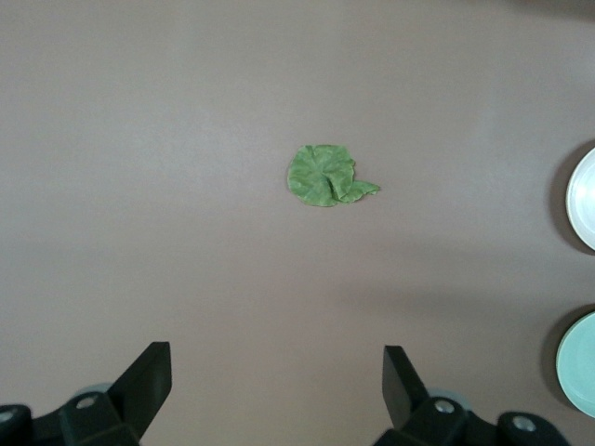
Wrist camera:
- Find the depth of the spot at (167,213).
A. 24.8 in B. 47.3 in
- A.
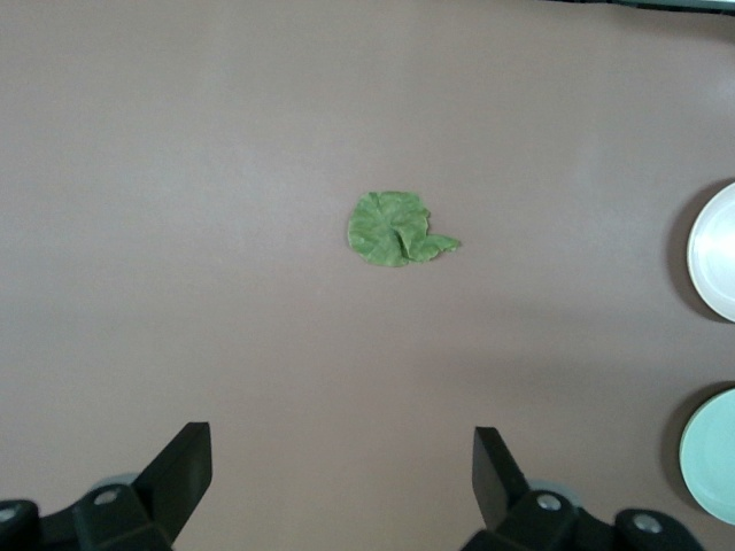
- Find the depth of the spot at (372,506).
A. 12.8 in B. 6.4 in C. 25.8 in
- C.
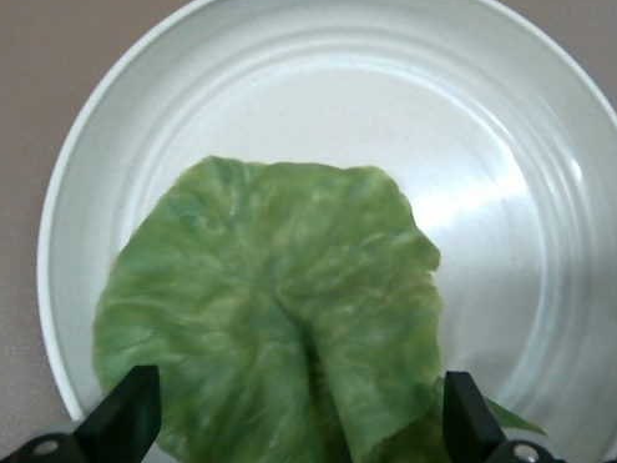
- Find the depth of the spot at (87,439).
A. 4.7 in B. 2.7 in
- A.
